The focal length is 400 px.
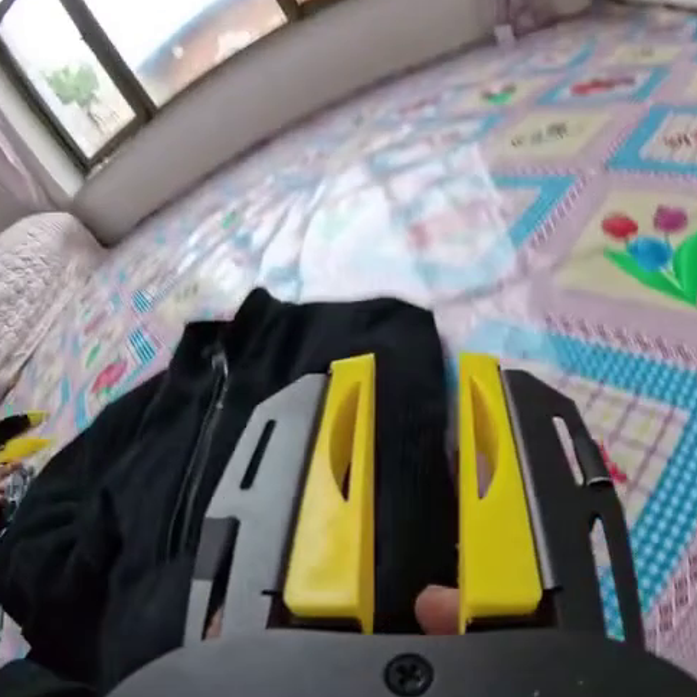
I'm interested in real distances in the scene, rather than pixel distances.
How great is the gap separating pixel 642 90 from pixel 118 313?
147.2 centimetres

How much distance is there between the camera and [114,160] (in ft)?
6.369

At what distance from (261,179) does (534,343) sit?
1207 millimetres

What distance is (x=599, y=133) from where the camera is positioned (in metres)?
0.532

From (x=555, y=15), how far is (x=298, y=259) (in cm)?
173.3

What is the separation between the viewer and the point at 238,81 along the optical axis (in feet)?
5.514

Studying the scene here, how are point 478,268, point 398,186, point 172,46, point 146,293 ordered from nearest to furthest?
1. point 478,268
2. point 398,186
3. point 146,293
4. point 172,46

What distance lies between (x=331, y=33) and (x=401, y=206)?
1.452 m

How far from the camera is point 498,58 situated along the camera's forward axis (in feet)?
3.780

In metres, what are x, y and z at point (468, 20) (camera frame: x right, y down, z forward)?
(0.461, -1.459, 1.410)

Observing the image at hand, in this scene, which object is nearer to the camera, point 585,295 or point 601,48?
point 585,295

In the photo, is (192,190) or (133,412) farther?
(192,190)

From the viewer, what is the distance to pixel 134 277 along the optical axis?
1.367 m

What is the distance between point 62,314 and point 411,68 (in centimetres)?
204.1

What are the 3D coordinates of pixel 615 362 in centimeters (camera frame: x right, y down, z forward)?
(22.3, 0.9, 29.2)

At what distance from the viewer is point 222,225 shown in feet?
3.794

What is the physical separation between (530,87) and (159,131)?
71.37 inches

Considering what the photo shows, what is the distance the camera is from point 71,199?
2095 mm

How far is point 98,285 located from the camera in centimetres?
168.5

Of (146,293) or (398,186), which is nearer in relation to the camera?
(398,186)

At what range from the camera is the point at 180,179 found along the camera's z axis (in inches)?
79.70

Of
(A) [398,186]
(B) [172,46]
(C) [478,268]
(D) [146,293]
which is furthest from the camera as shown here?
(B) [172,46]

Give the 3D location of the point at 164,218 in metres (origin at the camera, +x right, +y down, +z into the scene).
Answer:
(-0.890, -0.618, 1.819)
